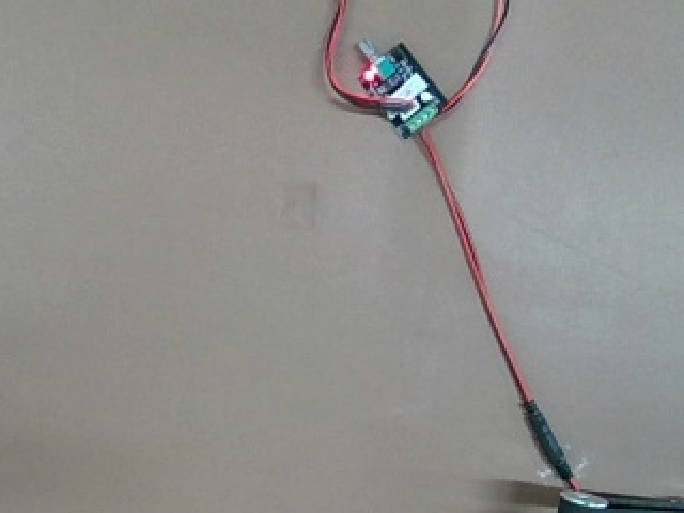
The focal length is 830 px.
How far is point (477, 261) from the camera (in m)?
0.54
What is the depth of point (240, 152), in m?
0.53
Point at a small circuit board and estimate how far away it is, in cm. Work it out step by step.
Location: (392, 75)
Opposite edges: (365, 41), (428, 123)
Apparent size = sqrt((428 - 365)^2 + (123 - 41)^2) = 103 px
Physical size ≈ 6.4 cm
Distance = focal length * physical size / apparent size = 830 * 6.4 / 103 = 51.6 cm
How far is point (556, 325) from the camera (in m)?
0.55
